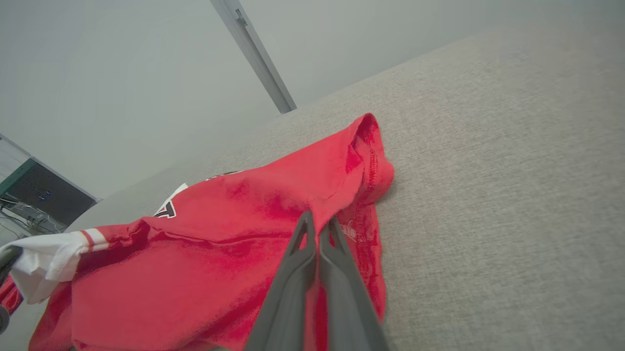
(1) Compute the depth of the spot at (265, 31) in camera coordinates. Give it in cm.
Solution: Approximately 55.2 cm.
(2) Find the depth of the spot at (111, 150). Give it in cm.
Solution: 84.7 cm or so.
(3) Would you say the spot at (429, 42) is behind the spot at (436, 97), depth-wise, from the camera's view? Return a boolean.
Solution: true
(4) Range to the spot at (300, 77) (cm)?
Solution: Close to 62.1 cm.
(5) Range to the spot at (273, 50) (cm)?
Solution: 58.2 cm.
(6) How far away does the spot at (482, 338) sit from the point where this was shot (cm)?
Solution: About 10.8 cm.
(7) If you stretched a string from the spot at (436, 97) straight to the spot at (273, 50), how long would it be (cm)?
Solution: Just about 48.3 cm.
